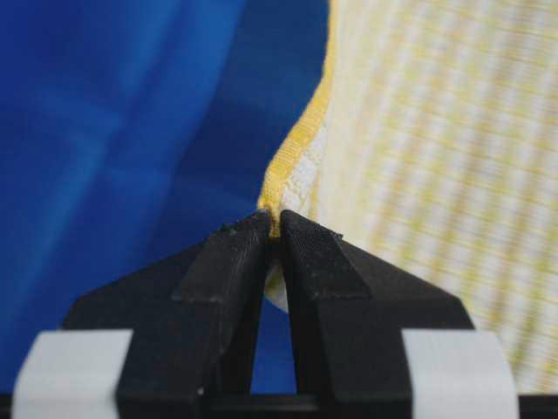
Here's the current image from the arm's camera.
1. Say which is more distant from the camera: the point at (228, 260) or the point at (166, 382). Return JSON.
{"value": "point at (228, 260)"}
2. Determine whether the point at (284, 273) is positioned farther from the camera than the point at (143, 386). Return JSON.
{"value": true}
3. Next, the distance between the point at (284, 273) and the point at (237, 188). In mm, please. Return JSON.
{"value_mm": 89}
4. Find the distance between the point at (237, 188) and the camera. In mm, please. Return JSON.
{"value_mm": 228}
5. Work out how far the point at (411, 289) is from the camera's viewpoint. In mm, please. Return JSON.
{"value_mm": 96}
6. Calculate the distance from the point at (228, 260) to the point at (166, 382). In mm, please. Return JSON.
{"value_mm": 40}
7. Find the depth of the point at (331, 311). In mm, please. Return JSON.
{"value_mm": 88}
